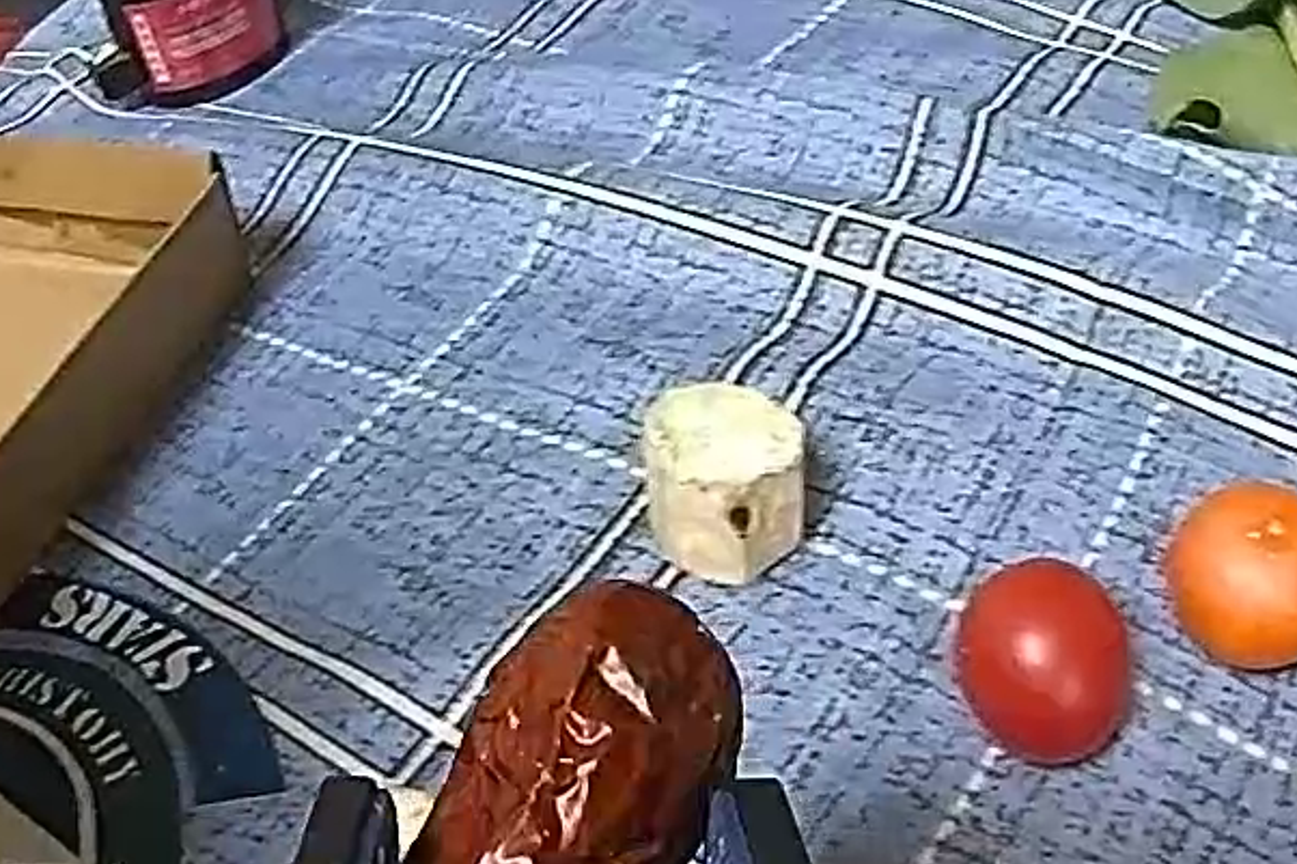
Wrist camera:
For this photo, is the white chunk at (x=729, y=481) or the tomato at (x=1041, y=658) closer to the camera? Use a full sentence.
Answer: Looking at the white chunk at (x=729, y=481) and the tomato at (x=1041, y=658), the camera sits closer to the tomato.
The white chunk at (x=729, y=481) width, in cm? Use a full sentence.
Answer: The real-world width of the white chunk at (x=729, y=481) is close to 3.1 cm.
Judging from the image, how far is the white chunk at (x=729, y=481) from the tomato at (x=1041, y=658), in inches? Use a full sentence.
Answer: The distance separating the white chunk at (x=729, y=481) and the tomato at (x=1041, y=658) is roughly 2.6 in.
